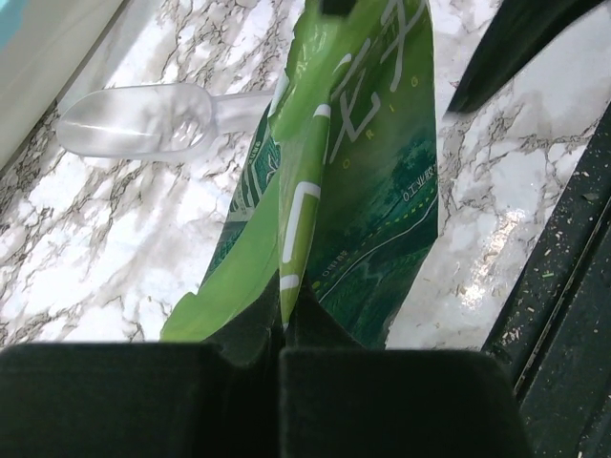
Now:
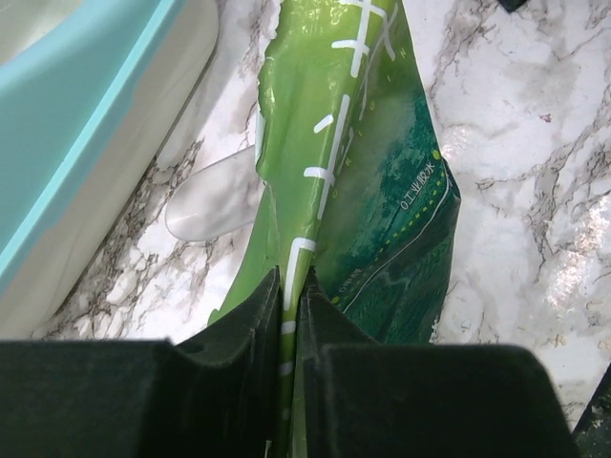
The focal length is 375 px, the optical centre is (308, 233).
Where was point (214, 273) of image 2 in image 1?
[118, 228]
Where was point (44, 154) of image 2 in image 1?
out of view
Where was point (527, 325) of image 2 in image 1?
[432, 277]
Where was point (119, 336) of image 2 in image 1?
[0, 299]
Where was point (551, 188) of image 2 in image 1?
[457, 149]
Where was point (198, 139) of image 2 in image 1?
[107, 86]
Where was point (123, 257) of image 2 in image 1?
[10, 210]
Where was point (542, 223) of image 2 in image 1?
[449, 181]
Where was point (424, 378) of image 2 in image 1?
on the gripper
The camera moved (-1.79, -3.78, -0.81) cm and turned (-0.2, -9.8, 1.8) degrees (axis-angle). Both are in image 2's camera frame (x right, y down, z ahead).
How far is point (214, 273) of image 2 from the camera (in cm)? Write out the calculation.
In image 1: (118, 228)
Lens distortion: small
Without the rotation = (118, 228) rotated by (0.2, 9.8, -1.8) degrees = (193, 232)
Parallax in y = 232 - 273 = -41 px
Pixels from centre = 232 - 233 = -1 px
Depth = (focal length × move down - pixels from centre × move ahead) / parallax = (375 × (-3.78) - (-1) × (-0.81)) / (-41) = (-1417.5 - 0.81) / (-41) = -1418.31 / (-41) = 34.6 cm
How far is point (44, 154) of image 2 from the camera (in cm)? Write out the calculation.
In image 1: out of view, so can't triangulate
Depth by eye ≈ 27.7 cm
